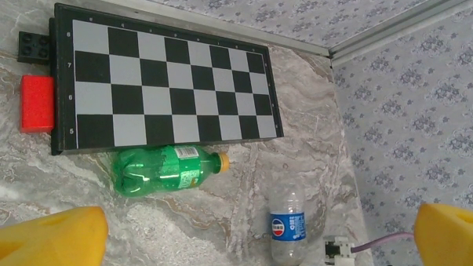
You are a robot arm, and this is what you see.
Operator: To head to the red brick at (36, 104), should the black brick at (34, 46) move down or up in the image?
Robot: Down.
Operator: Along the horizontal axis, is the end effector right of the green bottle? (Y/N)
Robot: Y.
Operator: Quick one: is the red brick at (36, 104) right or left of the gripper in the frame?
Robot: Left.
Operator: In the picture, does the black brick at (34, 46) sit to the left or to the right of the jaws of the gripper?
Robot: Left.
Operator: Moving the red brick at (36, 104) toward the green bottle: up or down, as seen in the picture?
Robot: Down.
